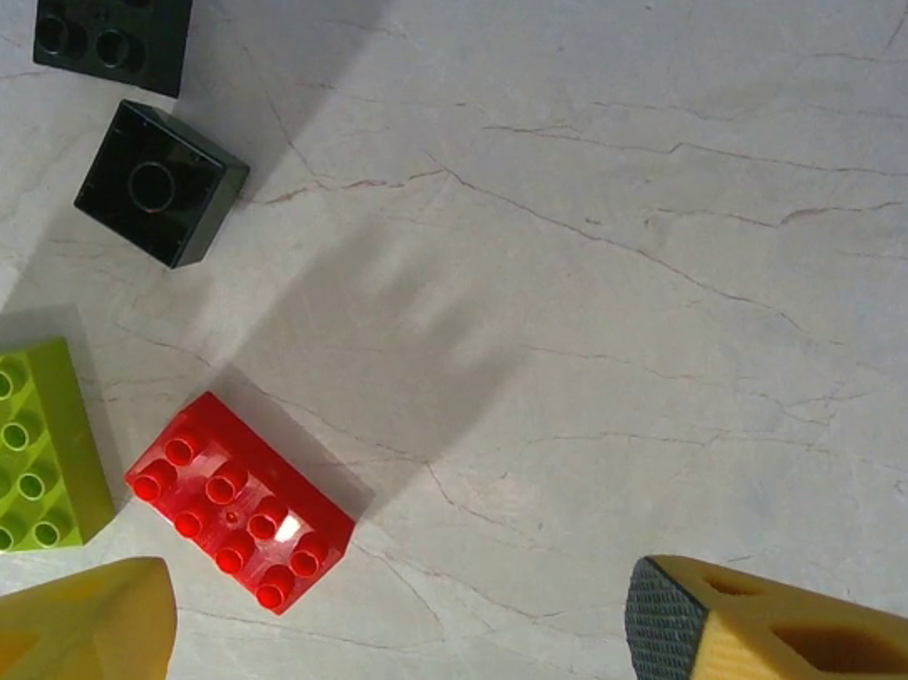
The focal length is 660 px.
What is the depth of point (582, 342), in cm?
18.7
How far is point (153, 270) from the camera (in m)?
0.199
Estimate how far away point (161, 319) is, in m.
0.202
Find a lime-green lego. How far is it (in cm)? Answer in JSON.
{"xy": [15, 402], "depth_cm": 19.4}
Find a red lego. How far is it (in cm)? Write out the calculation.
Location: (230, 494)
Edges: (163, 434), (321, 576)
Apparent span = sqrt((321 - 163)^2 + (576 - 434)^2) = 212 px
Real span: about 6.1 cm
Depth = focal length * real span / apparent span = 660 * 6.1 / 212 = 19.0 cm
